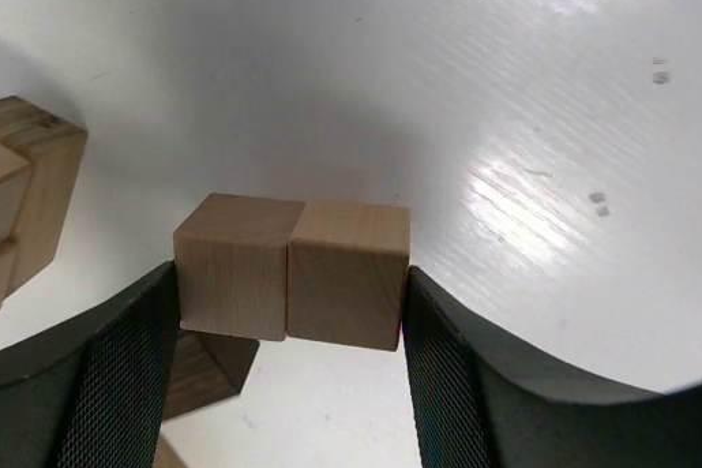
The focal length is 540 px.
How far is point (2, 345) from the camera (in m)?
0.229
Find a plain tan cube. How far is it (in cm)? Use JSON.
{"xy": [349, 244], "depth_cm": 13.2}
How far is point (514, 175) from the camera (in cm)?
16.9
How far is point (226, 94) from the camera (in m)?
0.172
